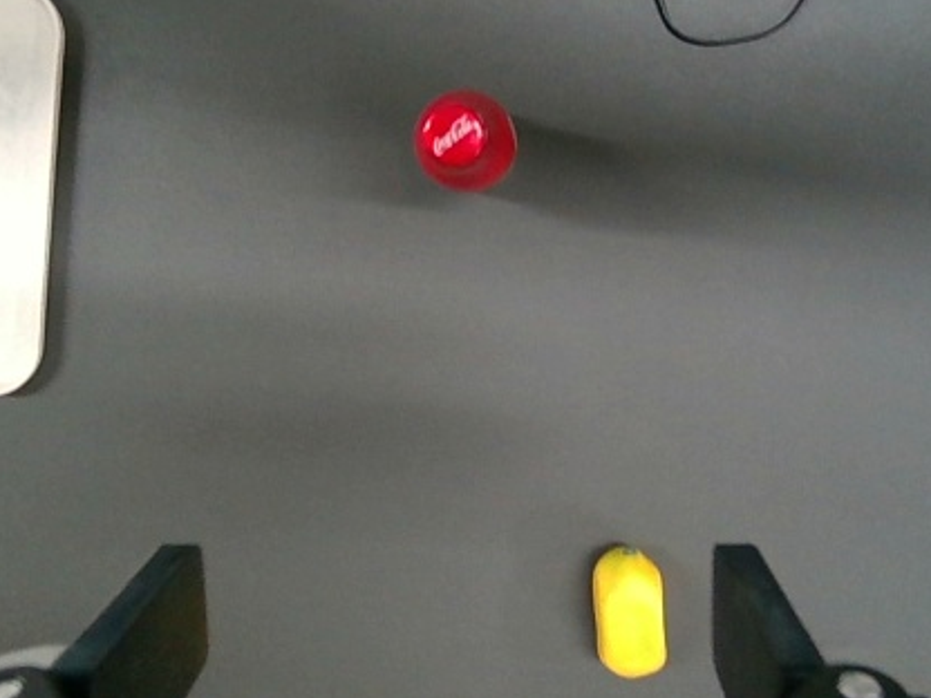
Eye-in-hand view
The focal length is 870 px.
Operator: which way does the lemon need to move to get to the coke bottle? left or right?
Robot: left
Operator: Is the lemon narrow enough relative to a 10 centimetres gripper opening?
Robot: Yes
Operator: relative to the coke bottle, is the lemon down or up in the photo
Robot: down
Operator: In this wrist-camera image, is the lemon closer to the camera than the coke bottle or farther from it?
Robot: farther
